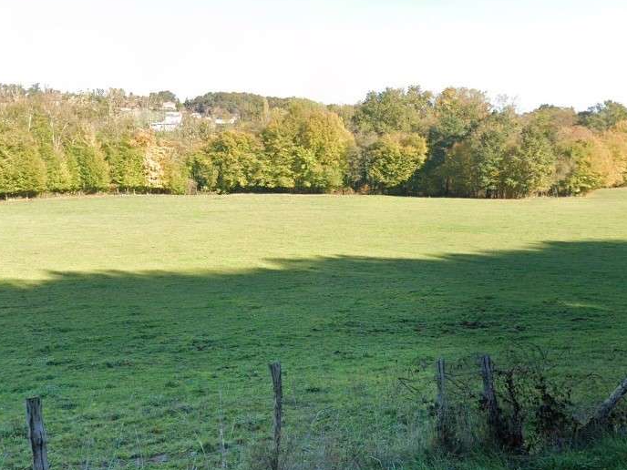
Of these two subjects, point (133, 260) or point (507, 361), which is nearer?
point (507, 361)

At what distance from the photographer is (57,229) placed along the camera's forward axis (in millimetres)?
52584

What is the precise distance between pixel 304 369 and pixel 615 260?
2337 centimetres

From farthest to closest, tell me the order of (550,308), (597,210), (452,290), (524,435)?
(597,210)
(452,290)
(550,308)
(524,435)

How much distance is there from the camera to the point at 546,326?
17789 mm

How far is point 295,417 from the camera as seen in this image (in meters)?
10.5

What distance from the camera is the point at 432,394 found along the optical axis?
37.7ft

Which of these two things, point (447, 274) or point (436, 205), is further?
point (436, 205)

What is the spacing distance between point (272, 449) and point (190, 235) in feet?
132

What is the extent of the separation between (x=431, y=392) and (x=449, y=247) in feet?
90.9

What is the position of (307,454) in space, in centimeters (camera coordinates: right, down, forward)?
(-7, 253, 743)

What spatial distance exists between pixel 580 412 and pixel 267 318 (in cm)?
1285

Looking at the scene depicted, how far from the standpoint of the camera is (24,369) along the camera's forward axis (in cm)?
1468

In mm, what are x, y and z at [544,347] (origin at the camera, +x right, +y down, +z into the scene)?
(5429, 2644, 15146)

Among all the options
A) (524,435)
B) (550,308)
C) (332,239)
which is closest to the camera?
(524,435)

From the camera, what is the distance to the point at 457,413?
25.1ft

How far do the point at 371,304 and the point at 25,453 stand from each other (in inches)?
554

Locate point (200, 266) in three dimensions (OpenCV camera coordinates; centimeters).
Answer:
(-558, 156, 3179)

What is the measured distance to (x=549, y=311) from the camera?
20.1 metres

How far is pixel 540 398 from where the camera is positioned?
8.01 meters

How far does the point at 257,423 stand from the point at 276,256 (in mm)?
24714

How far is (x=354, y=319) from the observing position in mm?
19787
